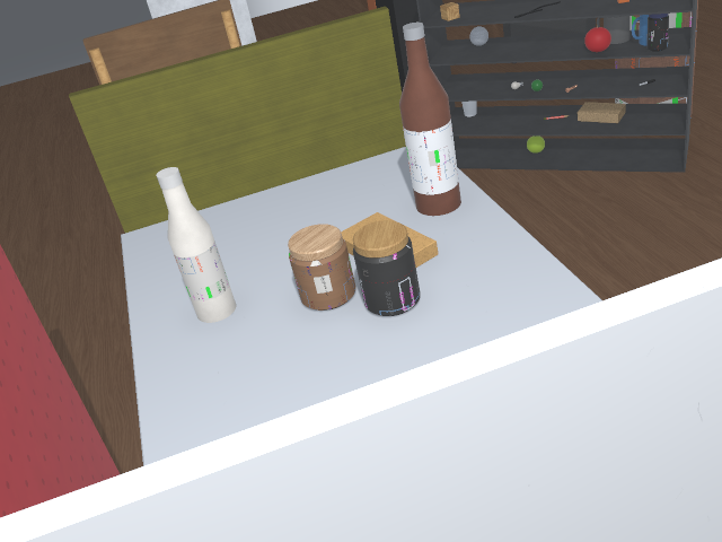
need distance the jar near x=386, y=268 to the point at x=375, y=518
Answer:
618 millimetres
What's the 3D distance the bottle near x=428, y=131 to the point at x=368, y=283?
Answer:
287 millimetres
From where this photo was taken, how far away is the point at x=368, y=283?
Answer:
1027 millimetres
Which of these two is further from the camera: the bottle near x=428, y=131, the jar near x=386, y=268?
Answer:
the bottle
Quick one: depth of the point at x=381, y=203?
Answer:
1322 millimetres
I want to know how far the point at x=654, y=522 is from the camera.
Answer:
480 millimetres
